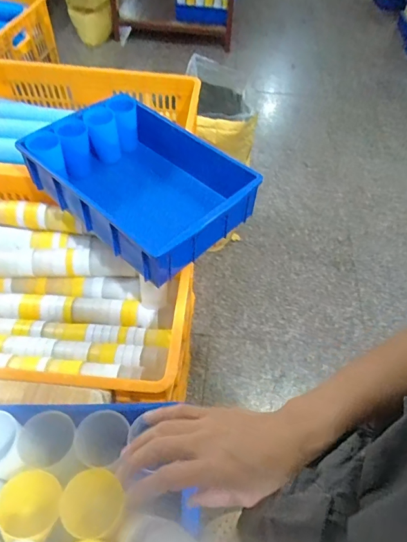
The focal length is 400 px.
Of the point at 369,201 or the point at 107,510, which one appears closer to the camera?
the point at 107,510

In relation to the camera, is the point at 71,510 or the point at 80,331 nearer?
the point at 71,510

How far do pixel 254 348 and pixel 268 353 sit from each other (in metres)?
0.05

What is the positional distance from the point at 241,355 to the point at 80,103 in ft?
3.27

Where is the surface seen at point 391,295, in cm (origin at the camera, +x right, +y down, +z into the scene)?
(77.4, 10.0, 166.7)

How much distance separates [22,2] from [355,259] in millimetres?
1651

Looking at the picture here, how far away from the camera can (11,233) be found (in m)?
0.90

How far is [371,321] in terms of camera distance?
158.3 cm

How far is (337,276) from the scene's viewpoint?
1.68 m

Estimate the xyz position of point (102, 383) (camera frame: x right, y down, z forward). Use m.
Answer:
(-0.152, 0.168, 0.605)

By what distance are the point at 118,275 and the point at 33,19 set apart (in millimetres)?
1196

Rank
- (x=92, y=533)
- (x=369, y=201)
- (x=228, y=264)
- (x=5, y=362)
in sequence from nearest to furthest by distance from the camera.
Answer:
(x=92, y=533), (x=5, y=362), (x=228, y=264), (x=369, y=201)

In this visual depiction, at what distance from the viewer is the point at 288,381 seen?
1.41m

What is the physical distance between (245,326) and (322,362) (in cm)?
30.2

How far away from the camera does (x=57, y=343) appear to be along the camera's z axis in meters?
0.76

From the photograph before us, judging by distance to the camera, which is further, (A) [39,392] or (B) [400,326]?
(B) [400,326]

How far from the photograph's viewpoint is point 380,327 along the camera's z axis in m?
1.57

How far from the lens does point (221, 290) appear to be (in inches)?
62.86

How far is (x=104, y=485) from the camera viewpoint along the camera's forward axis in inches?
16.81

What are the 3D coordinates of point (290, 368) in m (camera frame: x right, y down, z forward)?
(0.310, 0.347, 1.436)

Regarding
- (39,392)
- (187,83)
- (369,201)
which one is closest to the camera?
(39,392)

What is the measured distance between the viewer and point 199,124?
1.24m

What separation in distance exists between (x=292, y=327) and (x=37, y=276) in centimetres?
97.3
